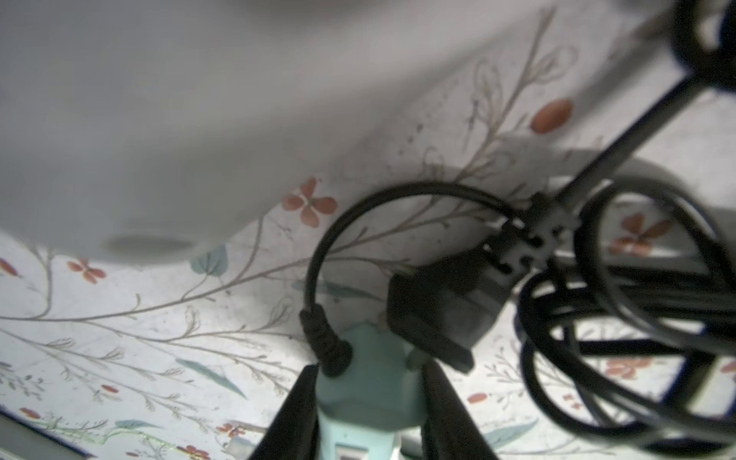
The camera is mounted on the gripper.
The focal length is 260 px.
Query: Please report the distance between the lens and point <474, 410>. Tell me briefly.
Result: The camera sees point <474, 410> at a depth of 4.2 in.
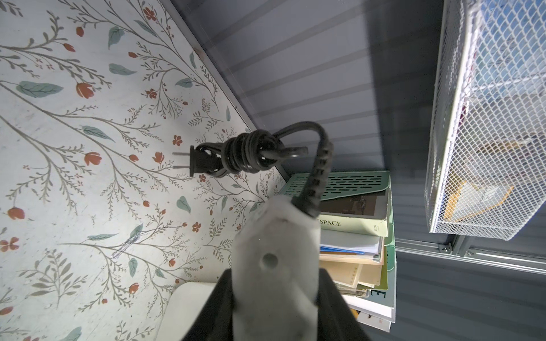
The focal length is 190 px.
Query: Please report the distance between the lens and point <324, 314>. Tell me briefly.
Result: The camera sees point <324, 314> at a depth of 2.9 in.
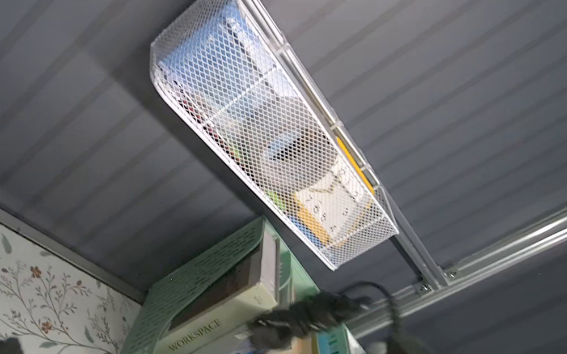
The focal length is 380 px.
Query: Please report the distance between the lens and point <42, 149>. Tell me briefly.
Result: The camera sees point <42, 149> at a depth of 19.3 in.
